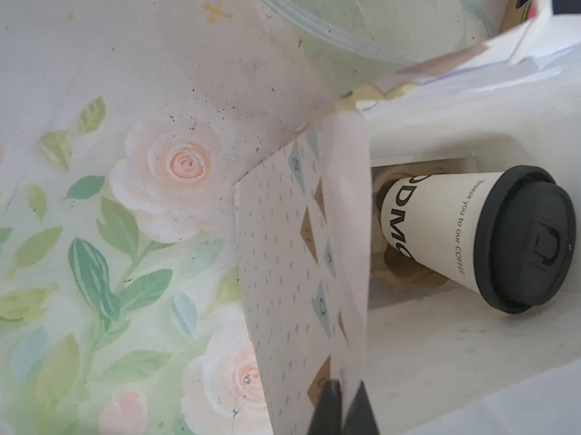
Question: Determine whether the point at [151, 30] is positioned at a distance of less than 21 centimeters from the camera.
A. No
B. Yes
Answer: A

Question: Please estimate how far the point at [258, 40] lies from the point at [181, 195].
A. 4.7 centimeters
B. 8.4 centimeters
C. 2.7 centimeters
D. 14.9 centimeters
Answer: D

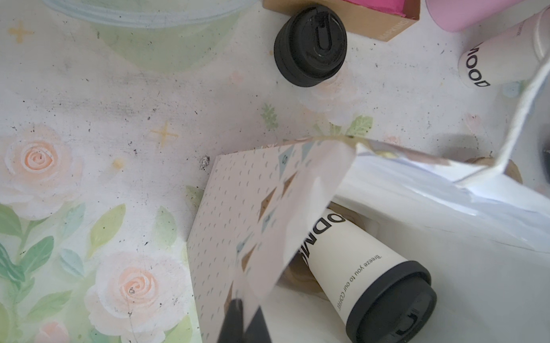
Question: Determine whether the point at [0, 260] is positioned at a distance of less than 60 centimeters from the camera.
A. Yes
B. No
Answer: A

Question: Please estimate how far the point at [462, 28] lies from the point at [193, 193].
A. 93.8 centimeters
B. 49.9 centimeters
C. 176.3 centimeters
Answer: B

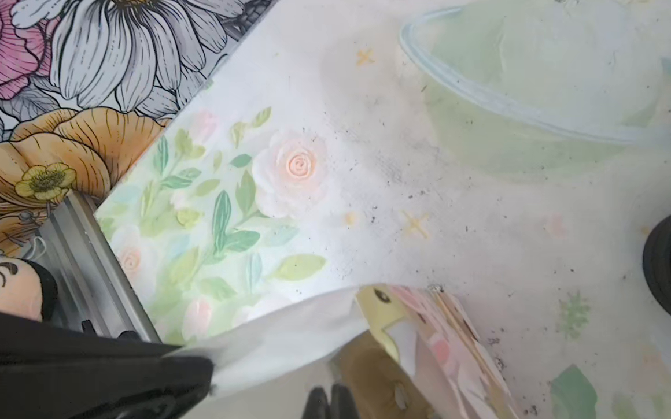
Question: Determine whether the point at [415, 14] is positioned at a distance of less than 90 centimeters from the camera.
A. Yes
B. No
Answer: A

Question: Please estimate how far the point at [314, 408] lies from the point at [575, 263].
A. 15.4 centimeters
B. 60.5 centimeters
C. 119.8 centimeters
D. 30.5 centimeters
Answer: D

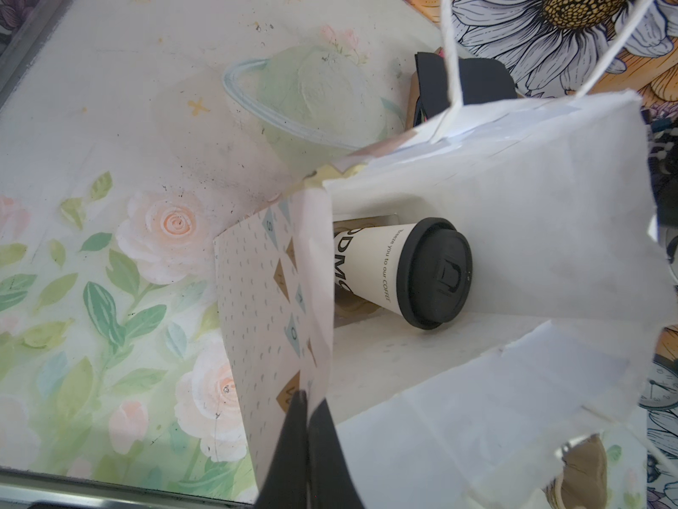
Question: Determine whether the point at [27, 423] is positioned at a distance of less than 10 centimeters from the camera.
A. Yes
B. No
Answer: B

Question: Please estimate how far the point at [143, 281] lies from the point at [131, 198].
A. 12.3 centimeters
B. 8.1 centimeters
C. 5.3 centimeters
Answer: B

